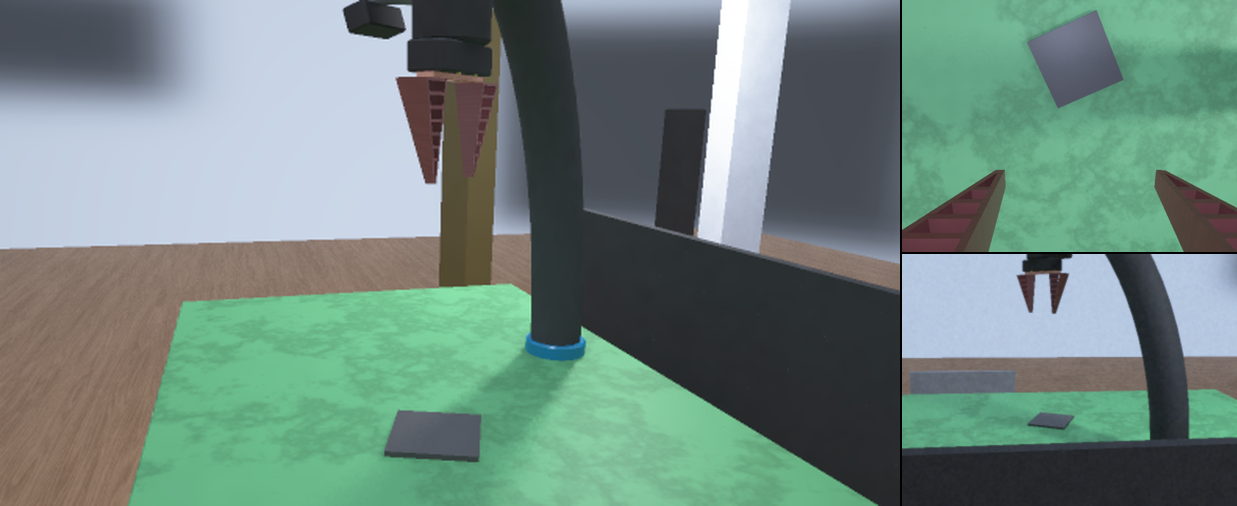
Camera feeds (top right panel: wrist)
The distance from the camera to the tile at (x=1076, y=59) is 40cm.
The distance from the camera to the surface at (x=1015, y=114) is 43cm.
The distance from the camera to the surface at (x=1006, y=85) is 41cm.
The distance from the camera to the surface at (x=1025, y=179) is 46cm.
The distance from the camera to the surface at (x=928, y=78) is 41cm.
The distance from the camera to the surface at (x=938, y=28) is 39cm.
